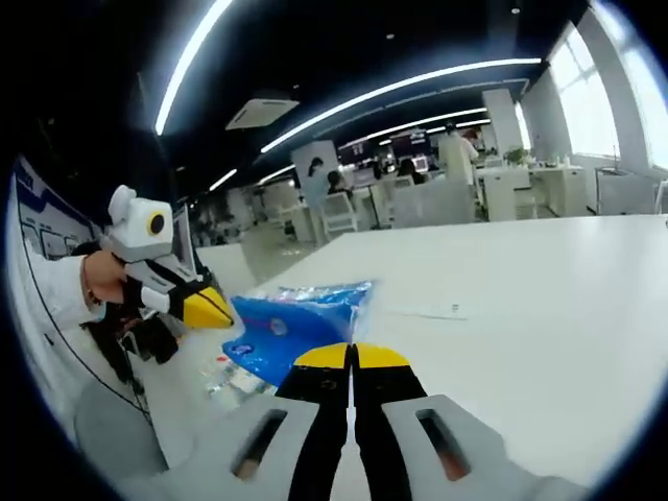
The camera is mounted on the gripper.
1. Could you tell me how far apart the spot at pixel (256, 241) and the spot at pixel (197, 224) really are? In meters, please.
1.59 m
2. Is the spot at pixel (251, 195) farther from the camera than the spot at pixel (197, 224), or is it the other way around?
the spot at pixel (251, 195)
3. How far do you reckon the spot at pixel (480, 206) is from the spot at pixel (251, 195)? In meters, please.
5.15 m
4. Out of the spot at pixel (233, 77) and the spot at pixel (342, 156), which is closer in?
the spot at pixel (233, 77)
